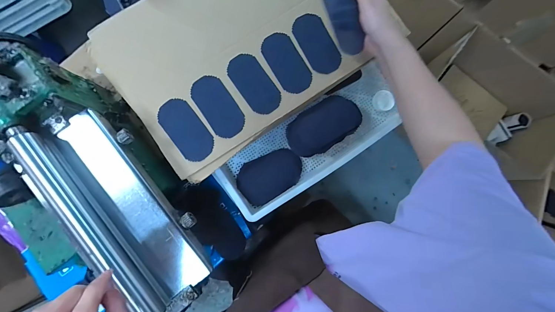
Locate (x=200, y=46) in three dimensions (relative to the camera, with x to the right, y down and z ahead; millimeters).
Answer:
(-155, -220, 508)

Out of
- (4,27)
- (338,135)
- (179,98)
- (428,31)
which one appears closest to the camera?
(179,98)

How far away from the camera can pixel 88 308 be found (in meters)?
0.231

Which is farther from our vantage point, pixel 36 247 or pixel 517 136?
pixel 517 136

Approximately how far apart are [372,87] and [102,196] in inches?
22.75

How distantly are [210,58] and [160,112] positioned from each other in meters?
0.146

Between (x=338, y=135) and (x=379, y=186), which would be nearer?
(x=338, y=135)

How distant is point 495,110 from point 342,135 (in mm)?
1038

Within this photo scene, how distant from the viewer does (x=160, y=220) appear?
1.306ft

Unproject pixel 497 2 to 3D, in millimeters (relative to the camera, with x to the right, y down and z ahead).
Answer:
(779, -543, 898)

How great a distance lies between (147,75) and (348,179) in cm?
98.8

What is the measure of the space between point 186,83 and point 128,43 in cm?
13.7

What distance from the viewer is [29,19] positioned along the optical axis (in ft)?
3.130

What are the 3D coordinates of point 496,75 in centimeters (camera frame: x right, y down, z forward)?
(96.2, -35.4, 111.7)

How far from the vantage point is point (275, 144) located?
1.900 feet

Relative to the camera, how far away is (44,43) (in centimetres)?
132.0

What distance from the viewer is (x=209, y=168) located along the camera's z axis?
0.493 meters

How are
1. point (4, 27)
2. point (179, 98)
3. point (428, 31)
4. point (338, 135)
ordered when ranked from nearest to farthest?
point (179, 98) < point (338, 135) < point (4, 27) < point (428, 31)

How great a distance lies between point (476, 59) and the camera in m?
1.139

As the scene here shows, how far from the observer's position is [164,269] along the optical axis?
0.393 metres

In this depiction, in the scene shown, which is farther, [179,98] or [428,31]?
[428,31]

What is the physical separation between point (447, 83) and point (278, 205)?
48.82 inches

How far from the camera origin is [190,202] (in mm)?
633
